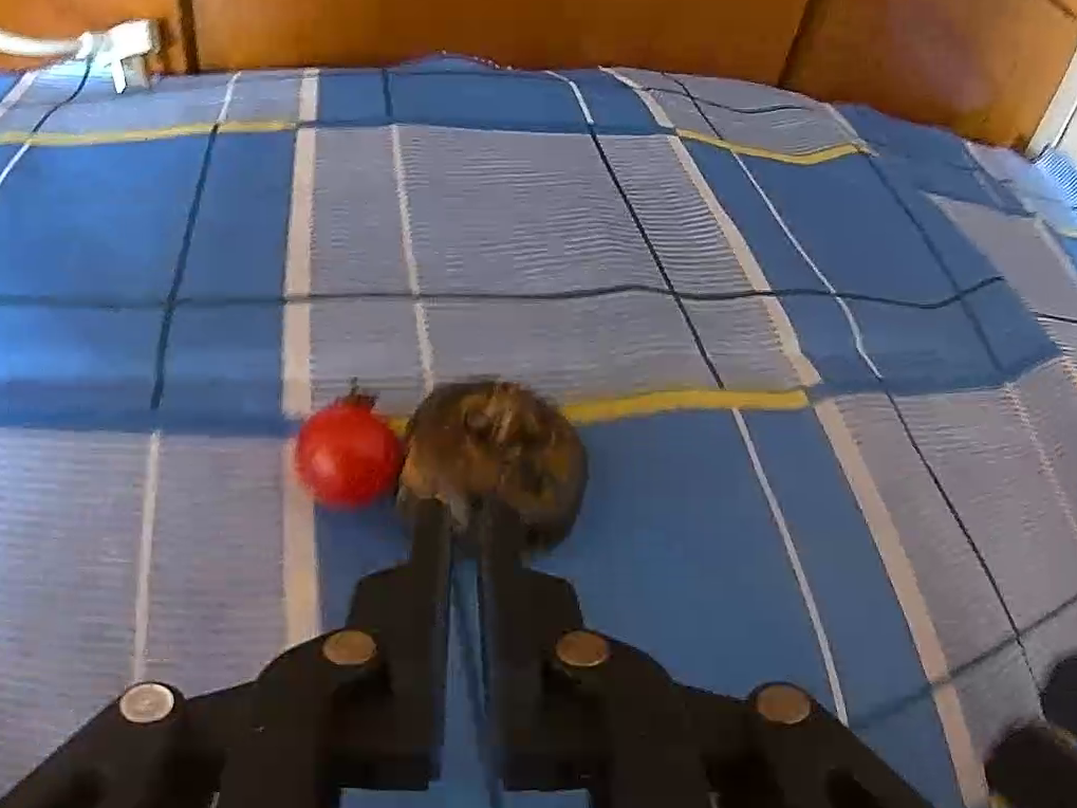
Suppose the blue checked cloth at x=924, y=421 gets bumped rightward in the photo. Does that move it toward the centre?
no
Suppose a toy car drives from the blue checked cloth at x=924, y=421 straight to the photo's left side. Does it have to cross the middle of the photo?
yes
